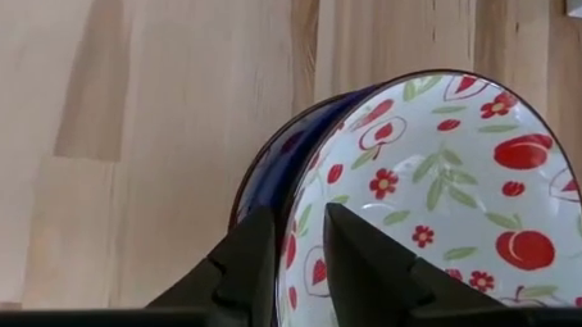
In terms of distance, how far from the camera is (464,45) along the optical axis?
0.232 meters

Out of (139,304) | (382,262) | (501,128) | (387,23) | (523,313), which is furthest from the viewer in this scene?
(387,23)

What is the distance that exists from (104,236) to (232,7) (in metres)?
0.131

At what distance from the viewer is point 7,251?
186mm

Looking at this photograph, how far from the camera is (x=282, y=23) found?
0.215 m

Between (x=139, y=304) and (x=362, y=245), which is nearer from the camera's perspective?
(x=362, y=245)

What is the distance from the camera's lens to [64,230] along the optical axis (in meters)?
0.191

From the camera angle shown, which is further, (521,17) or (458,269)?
(521,17)

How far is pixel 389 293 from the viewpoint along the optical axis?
0.065 m

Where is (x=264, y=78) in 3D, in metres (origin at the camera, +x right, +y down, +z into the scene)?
(-0.014, -0.044, 0.212)

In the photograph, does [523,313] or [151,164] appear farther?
[151,164]

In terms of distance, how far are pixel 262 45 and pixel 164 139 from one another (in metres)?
0.069

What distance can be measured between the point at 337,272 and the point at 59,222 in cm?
15.6

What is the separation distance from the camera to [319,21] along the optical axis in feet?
0.717

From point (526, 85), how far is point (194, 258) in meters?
0.203

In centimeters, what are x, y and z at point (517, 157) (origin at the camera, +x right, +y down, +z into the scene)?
(7.5, -0.2, 14.3)

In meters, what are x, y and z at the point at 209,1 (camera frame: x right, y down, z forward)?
(-0.042, -0.083, 0.208)

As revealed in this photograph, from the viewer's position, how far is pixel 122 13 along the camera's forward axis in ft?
0.657

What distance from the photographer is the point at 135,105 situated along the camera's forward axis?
200 millimetres

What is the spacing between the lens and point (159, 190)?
20.0 centimetres

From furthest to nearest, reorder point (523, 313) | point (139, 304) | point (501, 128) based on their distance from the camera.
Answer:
point (139, 304)
point (501, 128)
point (523, 313)

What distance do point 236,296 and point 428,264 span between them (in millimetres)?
34

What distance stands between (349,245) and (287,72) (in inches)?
5.79
